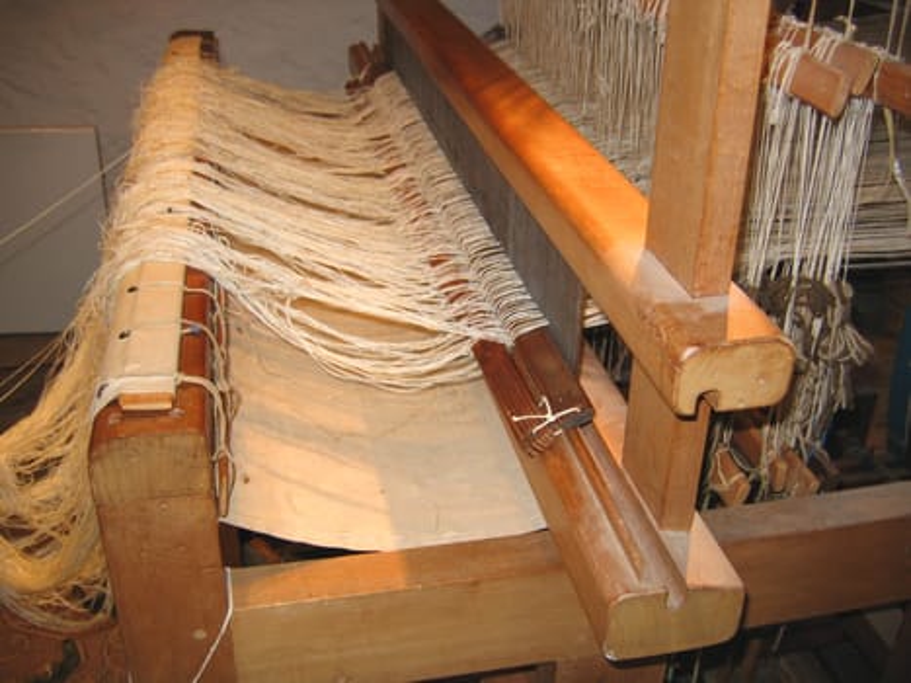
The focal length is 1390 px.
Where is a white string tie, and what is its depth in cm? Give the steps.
Location: (547, 416)
Opposite edges: (514, 420), (578, 408)
Size in the image = sqrt((578 - 514)^2 + (420 - 408)^2) = 65 px
Physical size: about 6.0 cm
Depth = focal length * physical size / size in the image = 1390 * 6.0 / 65 = 128.3 cm
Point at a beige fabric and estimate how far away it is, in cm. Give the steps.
Location: (365, 457)
Opposite edges: (237, 418), (537, 508)
Size in the image = sqrt((537 - 237)^2 + (508 - 418)^2) = 313 px
Physical size: about 32.0 cm
Depth = focal length * physical size / size in the image = 1390 * 32.0 / 313 = 142.1 cm
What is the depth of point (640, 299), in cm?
104.9
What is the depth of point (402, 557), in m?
1.274
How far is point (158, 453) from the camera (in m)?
1.131
